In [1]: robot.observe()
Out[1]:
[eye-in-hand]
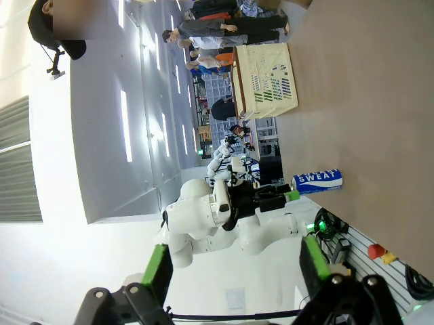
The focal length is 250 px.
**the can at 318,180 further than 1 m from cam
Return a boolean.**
false

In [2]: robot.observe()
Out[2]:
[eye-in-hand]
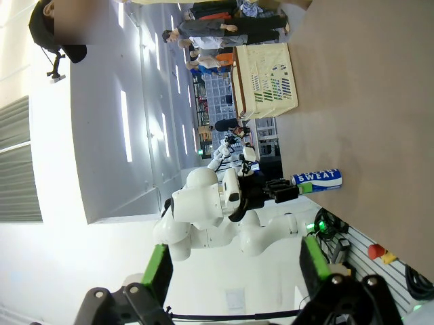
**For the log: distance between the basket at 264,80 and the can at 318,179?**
0.42 m

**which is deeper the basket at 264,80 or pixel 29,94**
pixel 29,94

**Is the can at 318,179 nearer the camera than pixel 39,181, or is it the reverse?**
the can at 318,179

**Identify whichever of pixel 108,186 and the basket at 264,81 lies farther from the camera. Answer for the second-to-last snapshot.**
pixel 108,186

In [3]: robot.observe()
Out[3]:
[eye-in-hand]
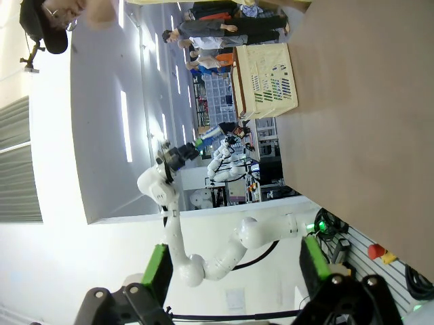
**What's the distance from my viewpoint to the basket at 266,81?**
0.81 m

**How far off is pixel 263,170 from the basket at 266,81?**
2.69 m

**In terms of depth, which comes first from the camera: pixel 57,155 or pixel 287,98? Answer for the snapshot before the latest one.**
pixel 287,98

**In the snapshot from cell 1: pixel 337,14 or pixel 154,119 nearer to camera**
pixel 337,14

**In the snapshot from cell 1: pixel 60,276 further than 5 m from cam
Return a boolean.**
false

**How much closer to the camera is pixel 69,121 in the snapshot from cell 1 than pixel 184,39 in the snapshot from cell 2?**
1.13 m

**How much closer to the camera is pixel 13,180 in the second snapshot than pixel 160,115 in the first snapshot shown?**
2.51 m

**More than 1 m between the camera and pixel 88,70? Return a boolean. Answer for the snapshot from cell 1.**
true

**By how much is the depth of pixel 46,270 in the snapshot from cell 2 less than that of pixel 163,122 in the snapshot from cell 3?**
2.67 m

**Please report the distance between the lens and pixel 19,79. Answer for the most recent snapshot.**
2.18 m

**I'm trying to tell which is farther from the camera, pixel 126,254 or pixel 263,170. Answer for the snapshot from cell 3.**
pixel 263,170

